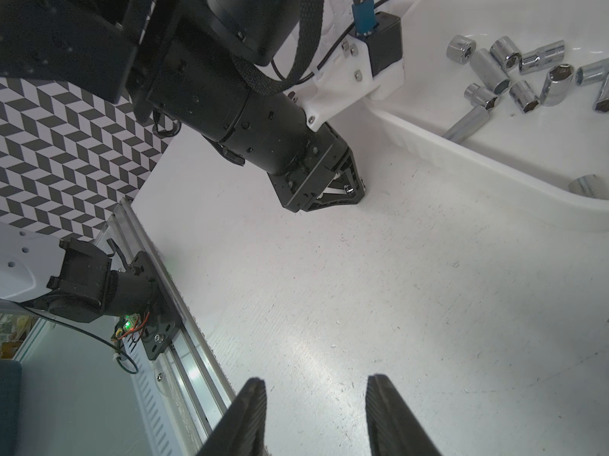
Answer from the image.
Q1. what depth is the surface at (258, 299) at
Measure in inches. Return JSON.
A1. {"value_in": 12.0}

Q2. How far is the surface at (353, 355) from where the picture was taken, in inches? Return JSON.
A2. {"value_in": 9.3}

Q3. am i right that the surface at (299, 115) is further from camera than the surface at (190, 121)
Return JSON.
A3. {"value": true}

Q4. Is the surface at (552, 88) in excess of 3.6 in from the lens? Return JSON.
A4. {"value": true}

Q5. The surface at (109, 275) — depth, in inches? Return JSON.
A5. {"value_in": 13.1}

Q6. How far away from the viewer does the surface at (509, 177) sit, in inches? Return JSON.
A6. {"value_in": 6.8}

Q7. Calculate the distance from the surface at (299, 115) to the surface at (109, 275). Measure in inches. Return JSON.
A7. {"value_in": 12.8}

